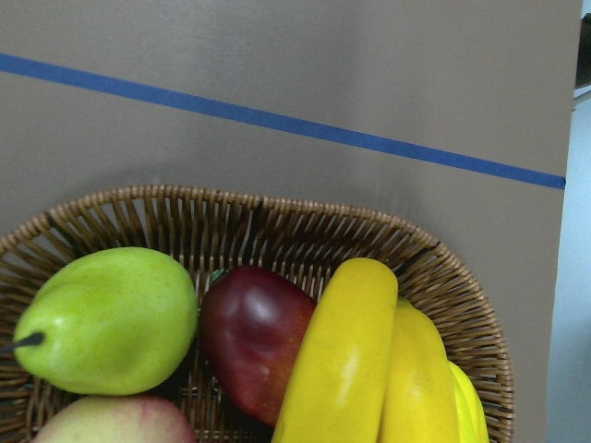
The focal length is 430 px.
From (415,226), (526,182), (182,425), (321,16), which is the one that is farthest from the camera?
(526,182)

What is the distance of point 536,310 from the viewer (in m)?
0.31

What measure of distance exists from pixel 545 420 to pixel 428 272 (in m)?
0.16

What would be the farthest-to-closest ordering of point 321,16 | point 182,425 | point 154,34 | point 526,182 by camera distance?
point 526,182
point 321,16
point 154,34
point 182,425

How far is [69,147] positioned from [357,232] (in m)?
0.17

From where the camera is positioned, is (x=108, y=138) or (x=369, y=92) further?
(x=369, y=92)

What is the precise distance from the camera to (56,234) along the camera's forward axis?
215 millimetres

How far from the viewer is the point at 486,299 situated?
0.25 m

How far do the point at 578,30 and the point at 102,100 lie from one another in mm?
355

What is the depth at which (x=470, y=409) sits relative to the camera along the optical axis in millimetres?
214

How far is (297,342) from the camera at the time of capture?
0.660ft

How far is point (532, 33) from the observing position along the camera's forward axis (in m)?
0.32

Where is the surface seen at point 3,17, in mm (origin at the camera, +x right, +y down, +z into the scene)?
(-168, -117, 243)

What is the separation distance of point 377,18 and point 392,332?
8.60 inches

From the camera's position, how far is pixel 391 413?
6.61 inches

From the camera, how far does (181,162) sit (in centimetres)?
26.0

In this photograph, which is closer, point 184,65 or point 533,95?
point 184,65

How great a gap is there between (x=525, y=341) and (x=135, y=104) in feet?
1.02

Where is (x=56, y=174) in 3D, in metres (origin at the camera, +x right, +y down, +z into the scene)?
(-0.137, -0.026, 0.244)

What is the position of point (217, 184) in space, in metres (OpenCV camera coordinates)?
(-0.049, -0.022, 0.265)

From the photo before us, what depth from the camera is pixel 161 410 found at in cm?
19.5

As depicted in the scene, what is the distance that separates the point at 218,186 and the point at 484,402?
202 millimetres

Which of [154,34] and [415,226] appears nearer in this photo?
[415,226]
